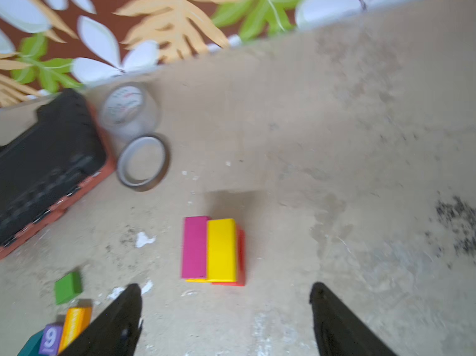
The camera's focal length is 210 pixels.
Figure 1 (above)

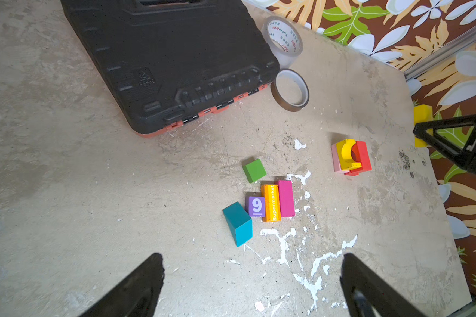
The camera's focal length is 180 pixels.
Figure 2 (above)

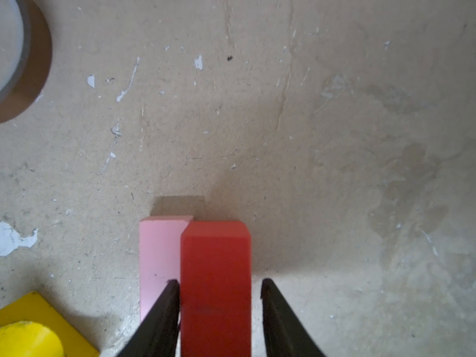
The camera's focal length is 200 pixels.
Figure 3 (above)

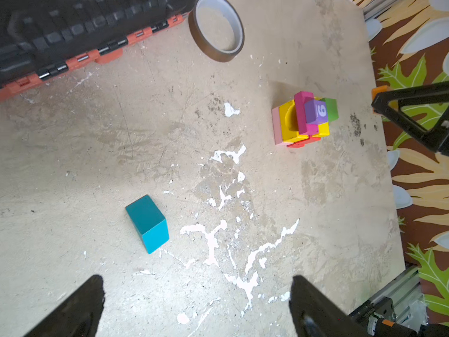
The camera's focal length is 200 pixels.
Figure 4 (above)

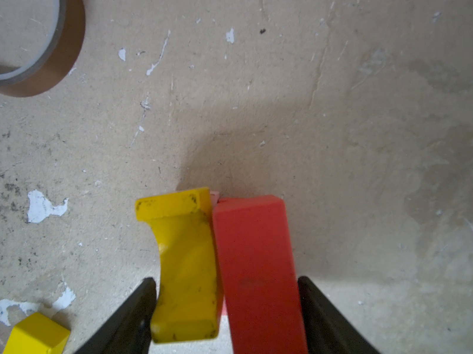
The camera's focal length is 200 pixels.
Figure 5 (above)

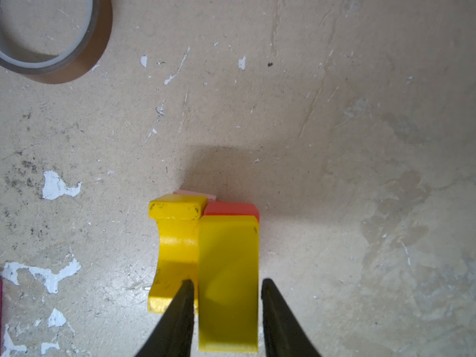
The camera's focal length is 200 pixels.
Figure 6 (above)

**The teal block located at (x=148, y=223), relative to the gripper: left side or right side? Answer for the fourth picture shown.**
Left

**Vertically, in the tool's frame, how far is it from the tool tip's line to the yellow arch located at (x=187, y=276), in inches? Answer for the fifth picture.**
Up: 0.4 in

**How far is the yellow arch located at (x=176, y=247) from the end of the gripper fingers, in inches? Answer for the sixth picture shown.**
1.7 in

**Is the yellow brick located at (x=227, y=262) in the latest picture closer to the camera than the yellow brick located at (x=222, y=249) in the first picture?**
Yes

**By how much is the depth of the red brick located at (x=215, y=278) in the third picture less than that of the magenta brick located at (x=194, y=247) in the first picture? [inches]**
5.7 in

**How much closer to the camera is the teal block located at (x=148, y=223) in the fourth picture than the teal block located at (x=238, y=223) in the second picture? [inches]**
2.3 in

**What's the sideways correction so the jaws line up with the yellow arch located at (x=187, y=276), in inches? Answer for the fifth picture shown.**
Left: 0.6 in

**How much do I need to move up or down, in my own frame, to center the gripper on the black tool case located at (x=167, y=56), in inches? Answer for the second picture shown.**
Up: 3.7 in

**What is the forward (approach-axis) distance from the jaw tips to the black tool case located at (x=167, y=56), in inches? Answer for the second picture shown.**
8.9 in

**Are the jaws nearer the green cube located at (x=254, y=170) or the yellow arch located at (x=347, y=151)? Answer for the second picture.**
The green cube

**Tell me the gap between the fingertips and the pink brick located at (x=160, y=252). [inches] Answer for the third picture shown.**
1.5 in

